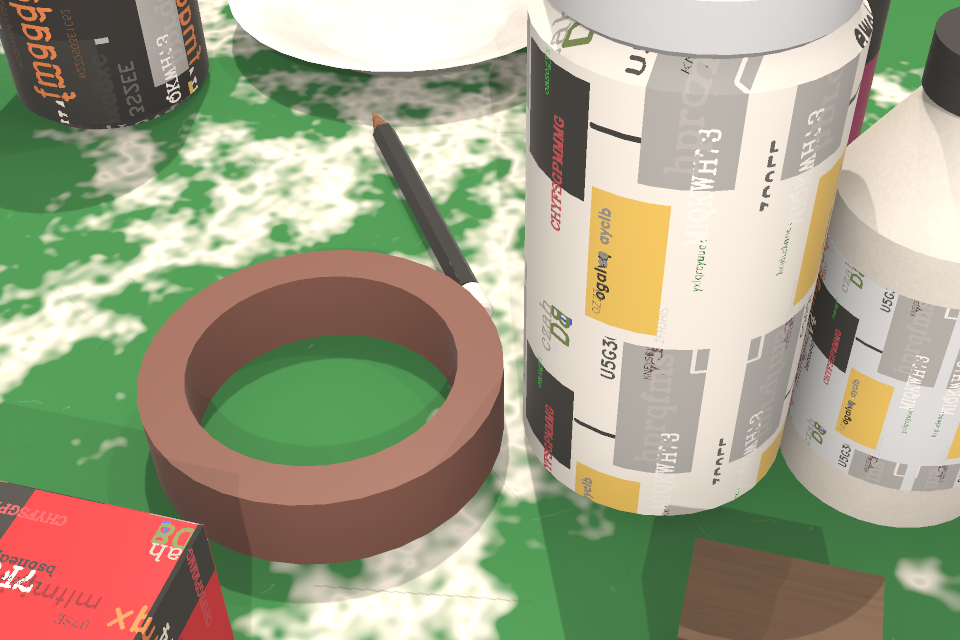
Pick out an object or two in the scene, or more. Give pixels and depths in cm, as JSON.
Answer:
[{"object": "pencil", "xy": [426, 211], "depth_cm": 41.3}]

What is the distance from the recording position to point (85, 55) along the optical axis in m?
0.443

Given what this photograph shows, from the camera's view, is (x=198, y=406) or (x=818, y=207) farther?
(x=198, y=406)

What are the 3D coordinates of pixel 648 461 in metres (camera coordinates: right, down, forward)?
(0.042, 0.036, 0.302)

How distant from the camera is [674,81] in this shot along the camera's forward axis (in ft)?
0.762

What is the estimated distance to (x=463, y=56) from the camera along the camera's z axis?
49.4 cm

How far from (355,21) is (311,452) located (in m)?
0.248

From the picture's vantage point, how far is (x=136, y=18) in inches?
17.38

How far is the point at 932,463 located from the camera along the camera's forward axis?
302mm

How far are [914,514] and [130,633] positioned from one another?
20.2cm

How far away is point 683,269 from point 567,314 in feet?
0.115

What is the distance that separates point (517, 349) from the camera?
373 millimetres

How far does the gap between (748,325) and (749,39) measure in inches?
2.87

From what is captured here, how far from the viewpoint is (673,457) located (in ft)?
0.986

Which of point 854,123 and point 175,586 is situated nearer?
point 175,586

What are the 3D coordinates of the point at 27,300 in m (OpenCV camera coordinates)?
(-0.149, -0.006, 0.394)

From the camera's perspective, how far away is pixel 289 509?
0.298m

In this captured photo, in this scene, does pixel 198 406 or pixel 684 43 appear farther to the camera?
pixel 198 406
